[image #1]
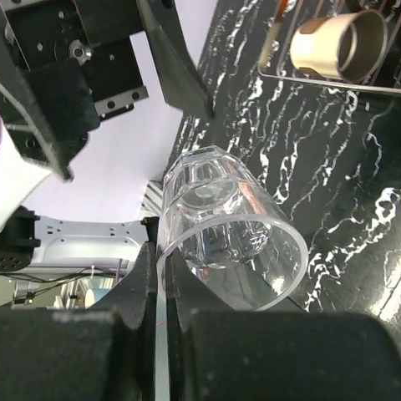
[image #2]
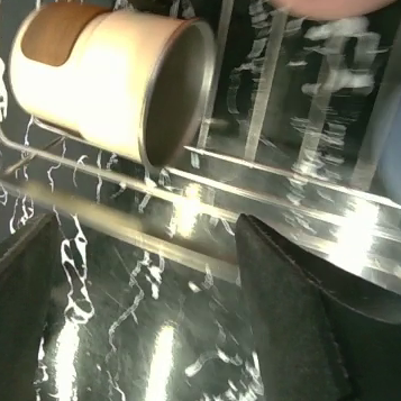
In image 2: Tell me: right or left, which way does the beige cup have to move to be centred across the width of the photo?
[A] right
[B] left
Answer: A
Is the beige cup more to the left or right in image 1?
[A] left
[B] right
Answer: B
